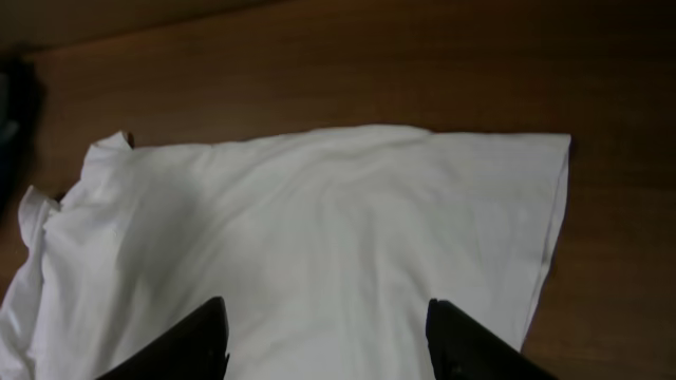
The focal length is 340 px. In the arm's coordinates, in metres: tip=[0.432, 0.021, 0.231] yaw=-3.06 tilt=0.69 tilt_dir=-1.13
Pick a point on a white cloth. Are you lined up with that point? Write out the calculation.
White cloth: pixel (327, 225)
Going straight down, the gripper lands at: (407, 279)
Error right in the image ~ -0.081 m
Error up in the image ~ 0.053 m
Image right, in the arm's axes = (cos(yaw), sin(yaw)) = (cos(-3.06), sin(-3.06)) = (-0.997, -0.082)
Image up, in the arm's axes = (-sin(yaw), cos(yaw)) = (0.082, -0.997)
Move = error right * image right + error up * image up = -0.081 * (-0.997, -0.082) + 0.053 * (0.082, -0.997) = (0.085, -0.046) m
Target = tip + move = (0.432, 0.021) + (0.085, -0.046) = (0.517, -0.025) m
Length of the move = sqrt(0.085**2 + (-0.046)**2) = 0.097 m
Lined up (within 0.02 m)? 0.097 >= 0.02, so no
